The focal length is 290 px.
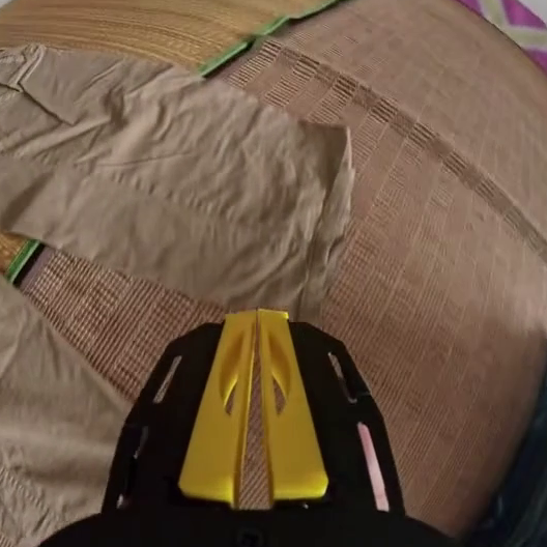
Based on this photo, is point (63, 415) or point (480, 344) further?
point (480, 344)

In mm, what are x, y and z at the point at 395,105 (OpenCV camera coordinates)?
(222, -313, 473)

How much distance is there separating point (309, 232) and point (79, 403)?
34.5cm

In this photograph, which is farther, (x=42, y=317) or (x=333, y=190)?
(x=333, y=190)

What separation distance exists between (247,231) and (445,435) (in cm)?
37.9

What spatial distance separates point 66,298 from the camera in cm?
29.6

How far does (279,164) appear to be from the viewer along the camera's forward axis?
0.393 m

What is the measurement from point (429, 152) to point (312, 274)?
1.084 feet

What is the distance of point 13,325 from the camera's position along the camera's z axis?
27.6cm

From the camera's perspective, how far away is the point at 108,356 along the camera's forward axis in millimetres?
287

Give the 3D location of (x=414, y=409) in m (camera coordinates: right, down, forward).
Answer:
(0.185, 0.168, 0.325)

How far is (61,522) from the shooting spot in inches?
8.65

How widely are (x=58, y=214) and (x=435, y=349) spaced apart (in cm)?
53.1

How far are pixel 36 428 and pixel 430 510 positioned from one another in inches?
21.12

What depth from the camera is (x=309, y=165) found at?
0.399 meters

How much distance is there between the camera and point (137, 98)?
39.2 centimetres

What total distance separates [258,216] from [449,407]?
14.19 inches

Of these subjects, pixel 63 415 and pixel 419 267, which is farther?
pixel 419 267

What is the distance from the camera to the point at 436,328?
1.185ft

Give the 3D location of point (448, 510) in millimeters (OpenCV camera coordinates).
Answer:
(263, 329, 290)

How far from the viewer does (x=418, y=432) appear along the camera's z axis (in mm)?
316
